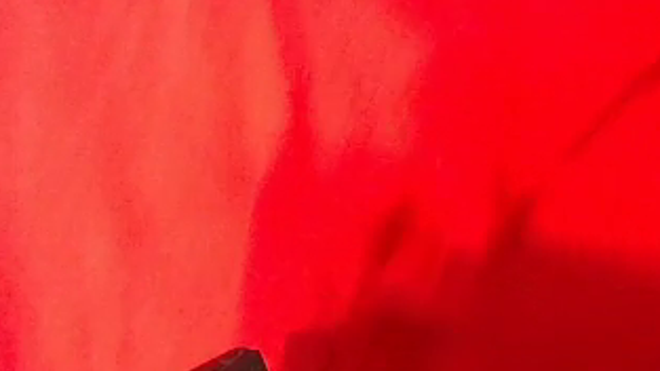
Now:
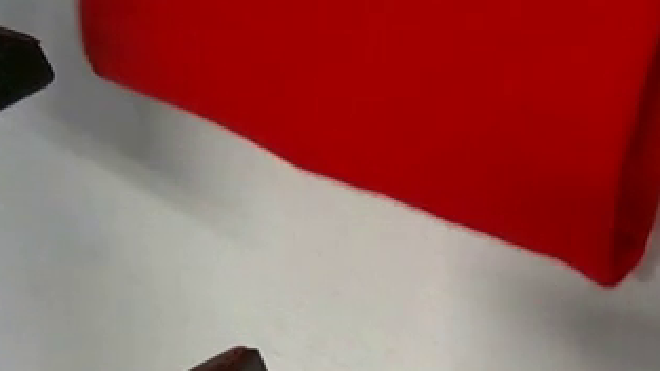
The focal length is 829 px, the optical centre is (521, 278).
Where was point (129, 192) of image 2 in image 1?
out of view
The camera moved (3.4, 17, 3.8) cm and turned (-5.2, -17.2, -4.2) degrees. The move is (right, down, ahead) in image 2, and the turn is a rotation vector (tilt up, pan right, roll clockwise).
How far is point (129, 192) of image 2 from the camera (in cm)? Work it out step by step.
Same point in image 1: out of view, so can't triangulate
Depth ≈ 30.2 cm
